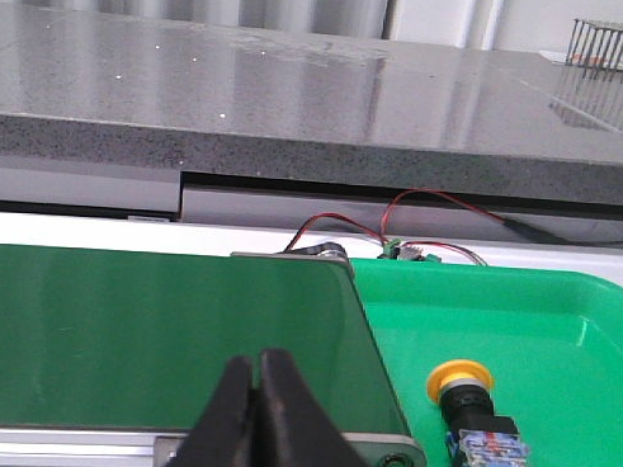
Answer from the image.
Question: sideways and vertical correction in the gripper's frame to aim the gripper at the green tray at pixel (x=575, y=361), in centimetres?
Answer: Right 22.0 cm / down 16.7 cm

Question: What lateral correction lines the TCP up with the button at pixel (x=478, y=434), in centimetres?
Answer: Right 11.3 cm

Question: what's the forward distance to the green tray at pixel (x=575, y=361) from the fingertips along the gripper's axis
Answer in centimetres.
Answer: 28.3 cm

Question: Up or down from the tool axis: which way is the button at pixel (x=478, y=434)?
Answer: Down

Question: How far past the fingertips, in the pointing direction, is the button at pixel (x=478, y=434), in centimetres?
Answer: 17.2 cm

